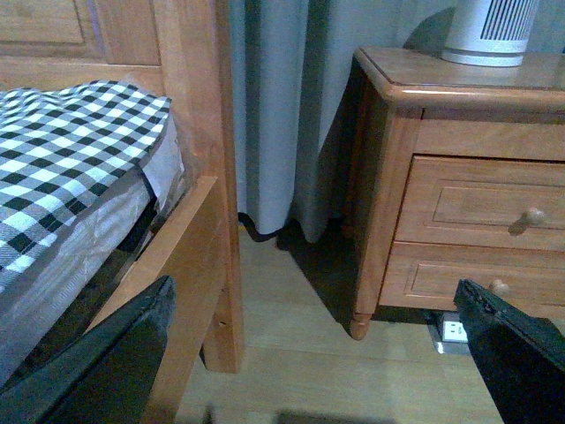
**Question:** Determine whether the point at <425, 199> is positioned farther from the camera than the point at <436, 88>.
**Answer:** yep

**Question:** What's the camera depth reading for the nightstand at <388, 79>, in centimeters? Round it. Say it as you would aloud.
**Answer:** forty-three centimetres

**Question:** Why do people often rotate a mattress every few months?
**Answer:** Rotating it helps it wear evenly and keeps it from sagging in one spot.

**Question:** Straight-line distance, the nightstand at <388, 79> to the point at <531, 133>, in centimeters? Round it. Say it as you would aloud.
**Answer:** nineteen centimetres

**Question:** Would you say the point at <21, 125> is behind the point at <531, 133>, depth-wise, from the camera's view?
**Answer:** nope

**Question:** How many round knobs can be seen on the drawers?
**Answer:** Two round knobs can be seen.

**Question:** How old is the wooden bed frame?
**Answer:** The photo can't show how old the bed frame is.

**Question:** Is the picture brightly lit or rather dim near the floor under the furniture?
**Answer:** Rather dim and shadowy.

